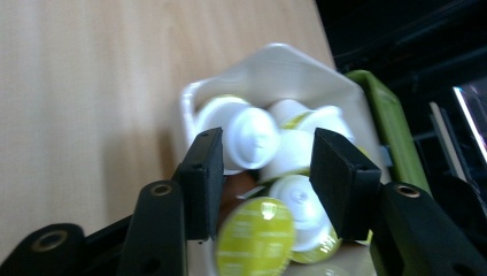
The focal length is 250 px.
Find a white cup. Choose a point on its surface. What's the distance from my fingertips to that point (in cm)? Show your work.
Where the fingertips would meet: at (262, 152), depth: about 11.2 cm
White cup: at (246, 122), depth: about 14.7 cm
Forward = object depth - fingertip depth = 14.7 - 11.2 = 3.5 cm
Right of the fingertips: about -0.7 cm
Down from the fingertips: about -1.5 cm
Distance = sqrt(forward^2 + right^2 + down^2) = sqrt(3.5^2 + (-0.7)^2 + (-1.5)^2) = 3.9 cm
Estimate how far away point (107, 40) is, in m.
0.185
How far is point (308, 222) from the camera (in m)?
0.153
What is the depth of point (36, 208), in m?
0.129
